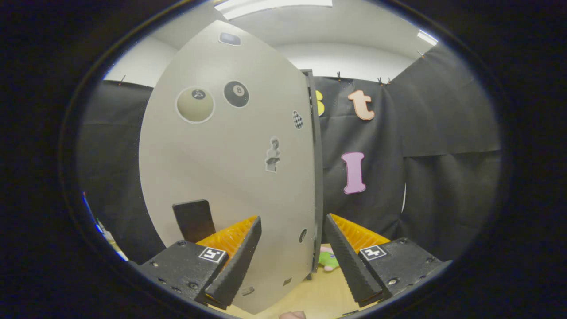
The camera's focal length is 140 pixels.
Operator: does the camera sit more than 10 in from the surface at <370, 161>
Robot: Yes.
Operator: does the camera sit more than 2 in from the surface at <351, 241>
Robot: Yes.
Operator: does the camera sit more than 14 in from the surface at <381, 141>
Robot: Yes.
